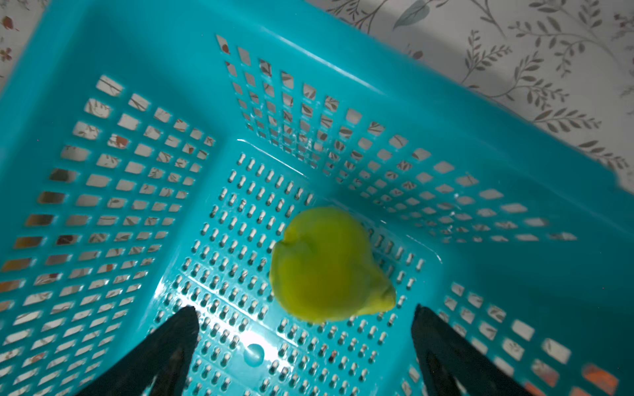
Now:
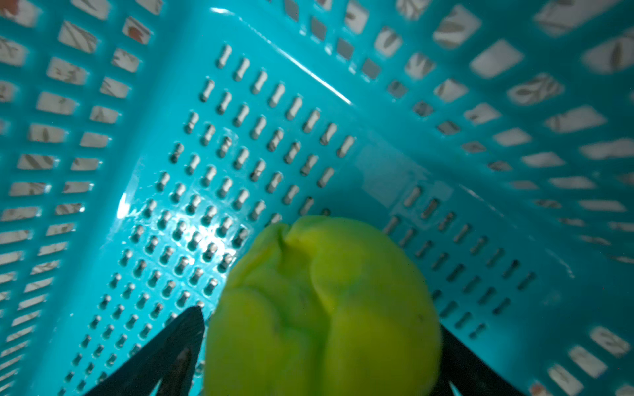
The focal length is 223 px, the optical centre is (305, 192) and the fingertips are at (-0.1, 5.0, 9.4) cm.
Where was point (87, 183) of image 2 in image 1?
[165, 232]
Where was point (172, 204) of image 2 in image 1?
[210, 242]
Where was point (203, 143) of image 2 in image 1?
[229, 205]
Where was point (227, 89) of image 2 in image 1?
[243, 175]
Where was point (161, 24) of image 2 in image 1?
[211, 149]
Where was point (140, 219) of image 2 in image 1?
[188, 254]
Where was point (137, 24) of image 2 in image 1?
[202, 152]
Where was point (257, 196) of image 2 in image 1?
[261, 232]
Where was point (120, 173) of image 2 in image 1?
[181, 226]
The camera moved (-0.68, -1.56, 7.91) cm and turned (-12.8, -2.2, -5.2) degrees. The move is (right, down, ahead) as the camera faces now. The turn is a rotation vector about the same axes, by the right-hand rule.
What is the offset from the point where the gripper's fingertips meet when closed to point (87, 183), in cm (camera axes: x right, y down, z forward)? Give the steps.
In image 1: (165, 232)
Lens distortion: small
Without the rotation = (165, 232) rotated by (12.8, 2.2, 5.2) degrees = (177, 169)
Parallax in x = 177 - 87 = 90 px
Pixels from centre = 177 - 305 = -128 px
Depth = (focal length × move right - pixels from centre × move ahead) / parallax = (223 × (-0.68) - (-128) × 7.91) / 90 = (-151.64 - (-1012.48)) / 90 = 860.84 / 90 = 9.6 cm
Right of the camera = (x - centre x) × depth / focal length = (87 - 305) × 9.6 / 223 = -9.4 cm
Down from the camera = (y - centre y) × depth / focal length = (183 - 192) × 9.6 / 223 = -0.4 cm
From the fingertips = (right, down, depth) - fingertips = (-9.4, -0.4, 9.6) - (-0.1, 5.0, 9.4) = (-9.3, -5.4, 0.2) cm
Between the fingers? no
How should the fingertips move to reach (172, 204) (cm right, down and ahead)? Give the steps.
In image 1: (210, 242)
Lens distortion: small
Without the rotation = (210, 242) rotated by (12.8, 2.2, 5.2) degrees = (220, 183)
Parallax in x = 220 - 172 = 48 px
Pixels from centre = 220 - 305 = -85 px
Depth = (focal length × move right - pixels from centre × move ahead) / parallax = (223 × (-0.68) - (-85) × 7.91) / 48 = (-151.64 - (-672.35)) / 48 = 520.71 / 48 = 10.8 cm
Right of the camera = (x - centre x) × depth / focal length = (172 - 305) × 10.8 / 223 = -6.4 cm
Down from the camera = (y - centre y) × depth / focal length = (204 - 192) × 10.8 / 223 = 0.6 cm
From the fingertips = (right, down, depth) - fingertips = (-6.4, 0.6, 10.8) - (-0.1, 5.0, 9.4) = (-6.3, -4.4, 1.4) cm
Between the fingers? no
